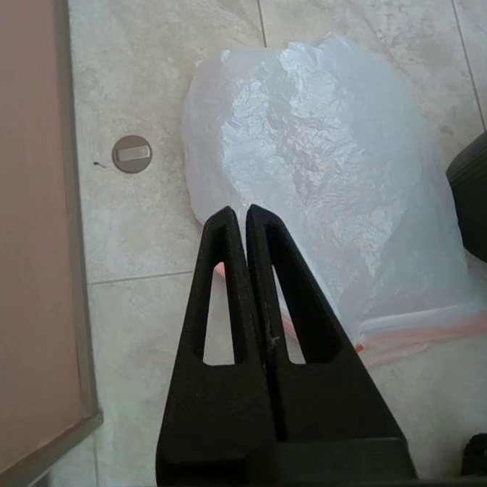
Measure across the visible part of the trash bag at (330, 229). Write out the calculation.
Real size ≈ 41.9 cm
Opposite edges: (275, 49), (372, 362)
Size in the image = √((372 − 275)² + (362 − 49)²) = 328 px
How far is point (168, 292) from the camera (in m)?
0.655
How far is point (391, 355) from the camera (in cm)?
63.8
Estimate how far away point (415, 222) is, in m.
0.578
